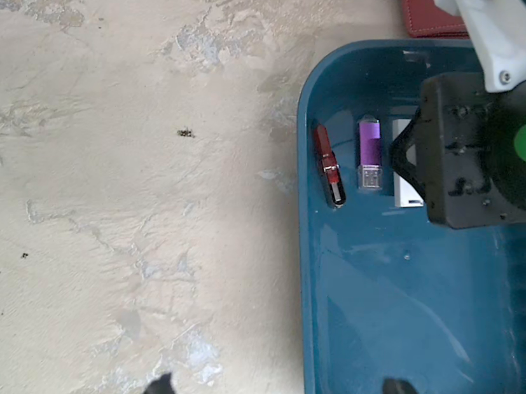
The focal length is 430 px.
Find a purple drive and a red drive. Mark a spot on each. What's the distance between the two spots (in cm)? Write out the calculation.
Purple drive: at (370, 152), depth ≈ 31.1 cm
Red drive: at (328, 167), depth ≈ 29.6 cm
Difference across the image ≈ 3.3 cm
Depth difference = 31.1 - 29.6 = 1.5 cm
Total distance = sqrt(difference across the image^2 + depth difference^2) = sqrt(3.3^2 + 1.5^2) = 3.6 cm
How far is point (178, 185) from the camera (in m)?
0.31
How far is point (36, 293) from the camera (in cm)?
28.4
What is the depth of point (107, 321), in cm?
28.2
